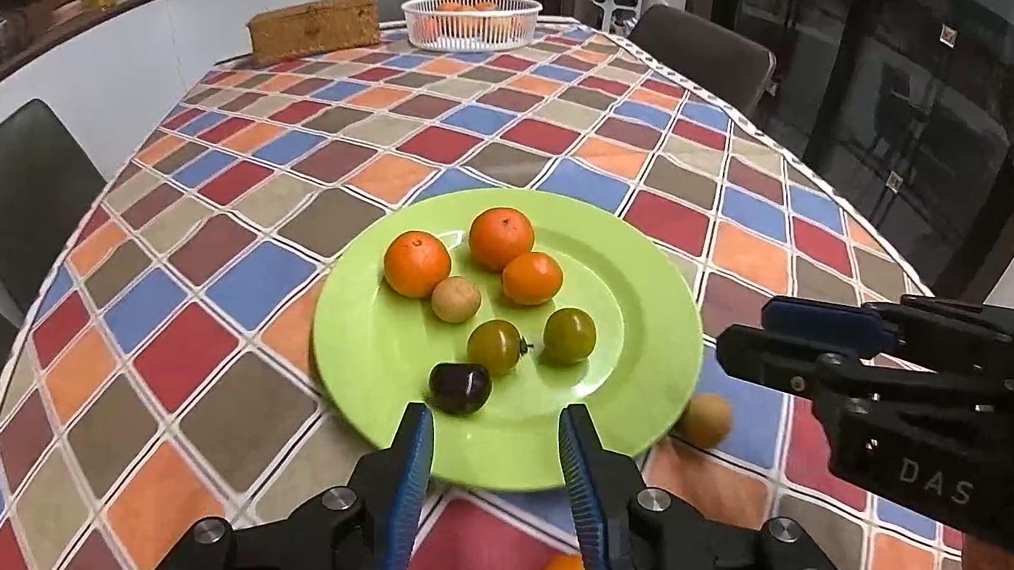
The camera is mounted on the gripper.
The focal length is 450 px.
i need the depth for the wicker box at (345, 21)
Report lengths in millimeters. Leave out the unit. 660
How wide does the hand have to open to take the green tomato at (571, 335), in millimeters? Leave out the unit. 27
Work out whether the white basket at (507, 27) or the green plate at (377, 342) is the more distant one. white basket
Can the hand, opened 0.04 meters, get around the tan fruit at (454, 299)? Yes
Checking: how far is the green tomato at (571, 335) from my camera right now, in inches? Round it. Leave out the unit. 9
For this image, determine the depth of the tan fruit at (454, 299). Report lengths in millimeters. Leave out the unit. 233
